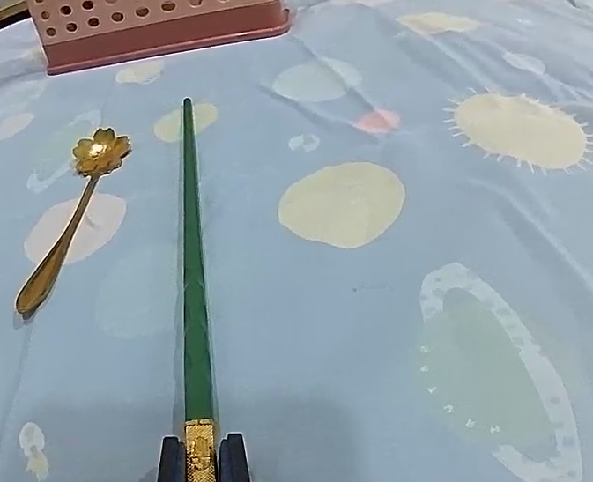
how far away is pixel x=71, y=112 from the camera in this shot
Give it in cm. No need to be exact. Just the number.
30
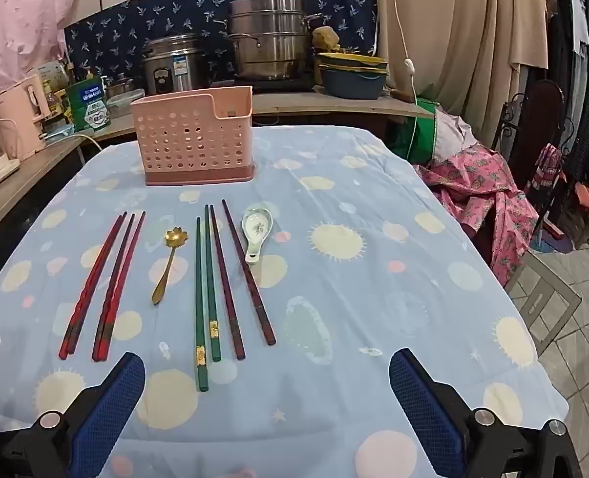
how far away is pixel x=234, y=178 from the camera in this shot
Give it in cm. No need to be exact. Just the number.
47
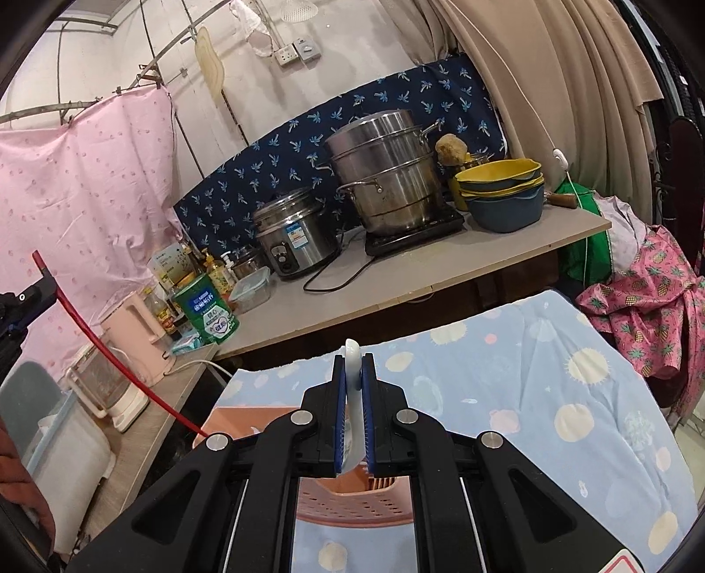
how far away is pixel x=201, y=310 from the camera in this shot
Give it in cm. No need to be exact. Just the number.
66
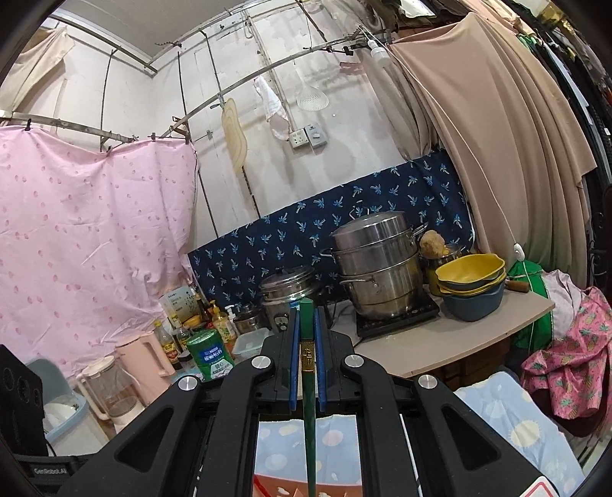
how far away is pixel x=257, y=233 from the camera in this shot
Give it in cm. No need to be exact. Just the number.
113
